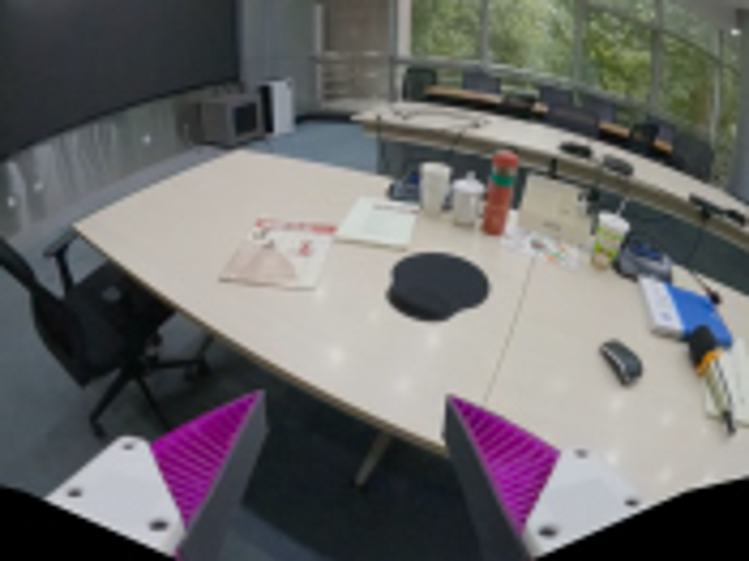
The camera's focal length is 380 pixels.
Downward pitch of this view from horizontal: 35 degrees
